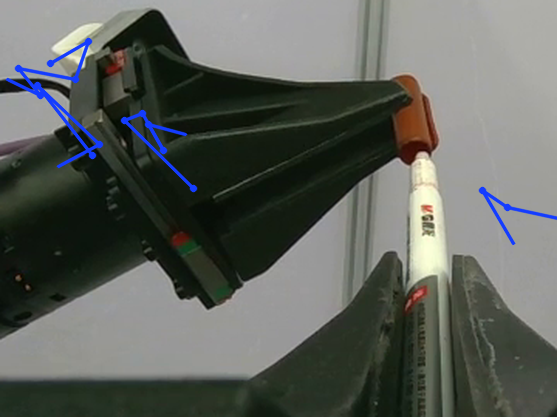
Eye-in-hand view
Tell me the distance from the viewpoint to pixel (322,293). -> 961 millimetres.
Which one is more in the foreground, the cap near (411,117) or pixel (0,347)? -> The cap near (411,117).
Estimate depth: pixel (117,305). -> 751 millimetres.
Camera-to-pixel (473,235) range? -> 857 millimetres.
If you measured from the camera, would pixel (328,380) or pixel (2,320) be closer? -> Pixel (328,380).
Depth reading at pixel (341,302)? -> 991 millimetres.
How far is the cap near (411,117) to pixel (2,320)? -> 159 millimetres.
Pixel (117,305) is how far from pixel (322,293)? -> 309 millimetres.
